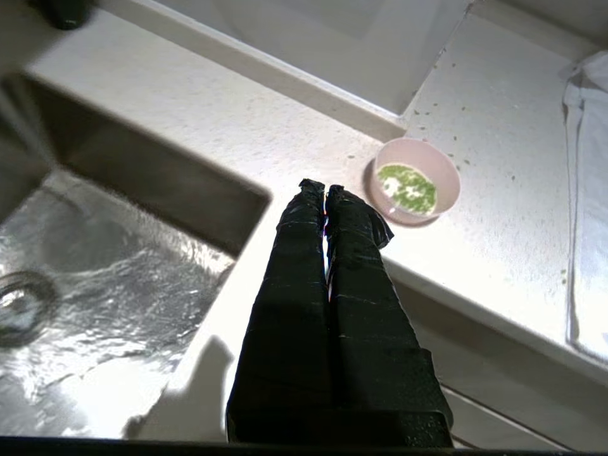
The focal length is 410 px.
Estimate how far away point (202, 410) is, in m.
0.406
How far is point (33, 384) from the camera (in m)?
0.584
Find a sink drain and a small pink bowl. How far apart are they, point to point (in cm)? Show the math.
Sink drain: at (14, 306), depth ~ 62.2 cm
Small pink bowl: at (405, 151), depth ~ 56.5 cm
Difference in the image plane ~ 61.9 cm
Depth difference = 62.2 - 56.5 = 5.7 cm
Straight-line distance = sqrt(difference in the image plane**2 + depth difference**2) = sqrt(61.9**2 + 5.7**2) = 62.2 cm
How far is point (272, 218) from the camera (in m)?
0.502
